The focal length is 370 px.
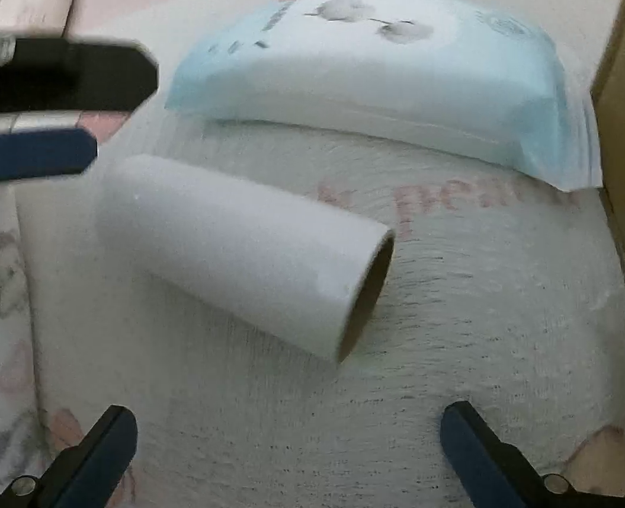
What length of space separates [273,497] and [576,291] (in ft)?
0.493

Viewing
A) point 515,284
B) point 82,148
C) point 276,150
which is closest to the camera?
point 82,148

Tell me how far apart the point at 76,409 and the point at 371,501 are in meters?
0.151

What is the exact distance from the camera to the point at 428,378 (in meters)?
0.126

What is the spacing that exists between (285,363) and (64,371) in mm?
126

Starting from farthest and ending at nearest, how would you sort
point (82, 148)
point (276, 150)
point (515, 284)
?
point (276, 150), point (515, 284), point (82, 148)

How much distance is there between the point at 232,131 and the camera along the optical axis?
0.178 m

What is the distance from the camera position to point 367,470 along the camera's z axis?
119 mm

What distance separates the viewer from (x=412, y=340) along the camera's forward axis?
13.1 cm

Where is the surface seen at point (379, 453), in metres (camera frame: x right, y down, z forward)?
(0.027, 0.074, 0.120)

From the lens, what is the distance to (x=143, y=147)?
19.2cm

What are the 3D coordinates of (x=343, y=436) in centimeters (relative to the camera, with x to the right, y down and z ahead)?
(1.3, 6.9, 12.5)

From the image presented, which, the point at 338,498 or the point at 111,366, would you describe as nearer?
the point at 338,498

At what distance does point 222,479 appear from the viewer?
127mm

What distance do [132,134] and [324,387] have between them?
18.4cm

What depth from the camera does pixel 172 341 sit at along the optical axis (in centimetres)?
15.2

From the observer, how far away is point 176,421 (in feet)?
0.455

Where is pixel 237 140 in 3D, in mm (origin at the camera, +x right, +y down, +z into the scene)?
(-37, -58, 175)

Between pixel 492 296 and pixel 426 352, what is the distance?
0.112 feet

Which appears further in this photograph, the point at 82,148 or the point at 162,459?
the point at 162,459

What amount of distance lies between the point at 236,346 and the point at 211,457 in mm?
50

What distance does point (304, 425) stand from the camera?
12.9 cm
